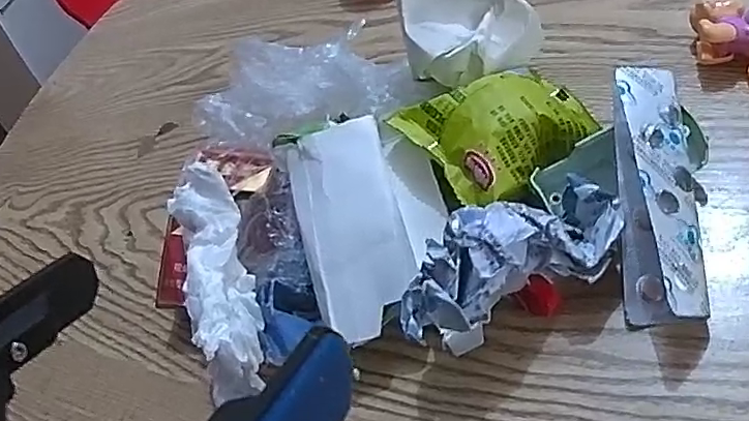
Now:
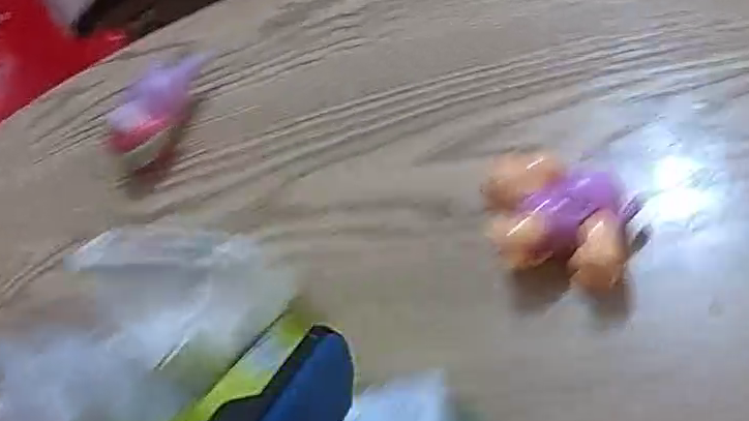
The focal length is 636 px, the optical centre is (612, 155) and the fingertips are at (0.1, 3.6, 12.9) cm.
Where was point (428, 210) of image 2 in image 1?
[637, 31]
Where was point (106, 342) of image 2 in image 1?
[369, 60]
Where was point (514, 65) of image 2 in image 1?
out of view
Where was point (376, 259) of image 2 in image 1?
[593, 54]
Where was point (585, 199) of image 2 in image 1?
out of view
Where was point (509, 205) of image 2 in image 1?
[709, 21]
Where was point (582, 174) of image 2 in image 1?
out of view
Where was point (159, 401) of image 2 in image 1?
[402, 104]
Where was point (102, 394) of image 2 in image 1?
[350, 94]
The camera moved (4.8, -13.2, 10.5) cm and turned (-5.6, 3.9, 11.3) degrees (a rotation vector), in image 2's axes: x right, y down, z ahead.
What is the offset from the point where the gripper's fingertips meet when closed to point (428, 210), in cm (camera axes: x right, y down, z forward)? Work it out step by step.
Match in image 1: (637, 31)
Lens distortion: small
Corrected for the turn = (637, 31) rotated by (5.6, -3.9, -11.3) degrees = (562, -33)
Shift in y = -33 - 210 = -243 px
Pixels from centre = -33 - 155 = -188 px
Depth = (focal length * move down - pixels from centre * move ahead) / shift = (636 * (-13.2) - (-188) * 10.5) / (-243) = (-8395.2 - (-1974)) / (-243) = -6421.2 / (-243) = 26.4 cm
Right of the camera ≈ -7.9 cm
Down from the camera ≈ 2.4 cm
From the fingertips = (right, down, depth) - fingertips = (-7.9, 2.4, 26.4) - (0.1, 3.6, 12.9) = (-8.0, -1.2, 13.5) cm
If I closed now, would that point be between the fingertips? no
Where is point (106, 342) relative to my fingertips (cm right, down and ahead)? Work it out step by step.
Match in image 1: (369, 60)
Lens distortion: too large to triangulate
Estimated depth ≈ 17.2 cm
Right of the camera ≈ -18.8 cm
Down from the camera ≈ 7.0 cm
From the fingertips = (right, down, depth) - fingertips = (-18.8, 7.0, 17.2) - (0.1, 3.6, 12.9) = (-18.9, 3.4, 4.3) cm
If I closed now, would that point be between the fingertips? no
